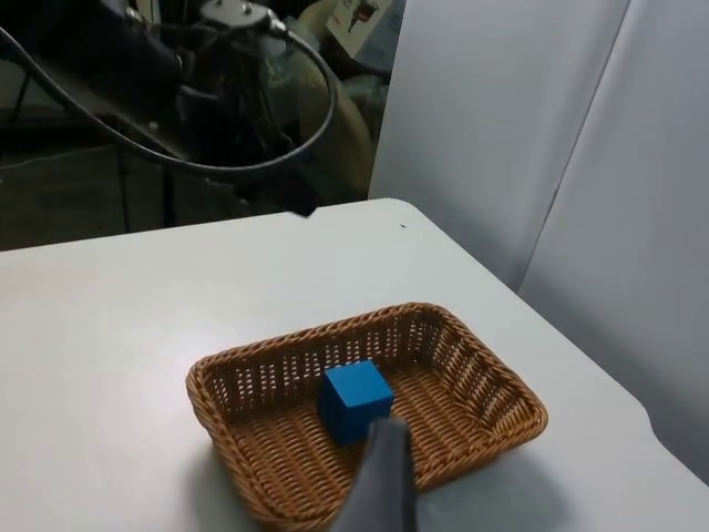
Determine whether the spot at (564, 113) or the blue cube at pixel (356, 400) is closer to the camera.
blue cube at pixel (356, 400)
